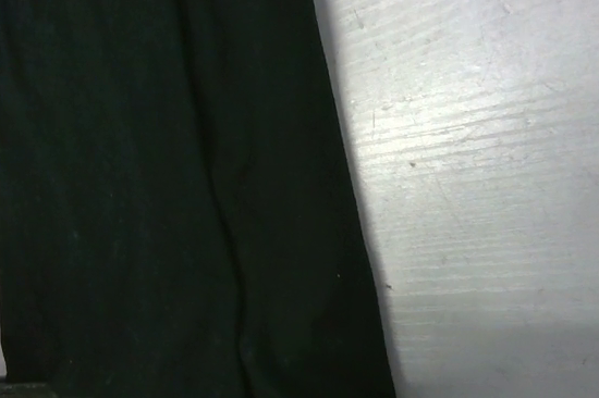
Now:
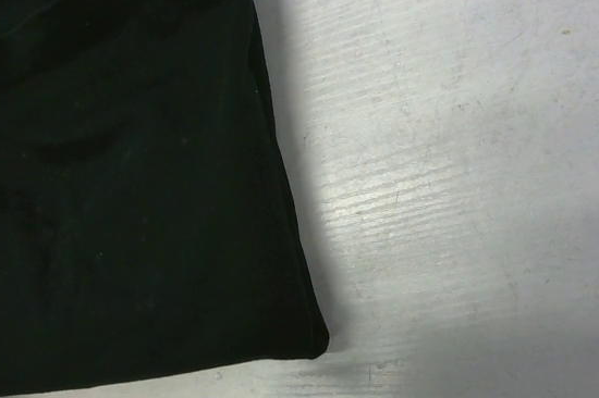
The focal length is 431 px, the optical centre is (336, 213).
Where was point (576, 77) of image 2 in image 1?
out of view
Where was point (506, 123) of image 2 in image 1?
out of view
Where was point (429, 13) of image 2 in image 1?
out of view
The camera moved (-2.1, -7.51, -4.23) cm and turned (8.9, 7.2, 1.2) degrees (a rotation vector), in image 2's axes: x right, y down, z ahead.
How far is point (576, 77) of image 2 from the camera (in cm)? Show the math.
Match in image 1: out of view, so can't triangulate
Depth ≈ 13.5 cm
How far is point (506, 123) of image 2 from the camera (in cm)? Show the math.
Match in image 1: out of view, so can't triangulate
Depth ≈ 14.3 cm
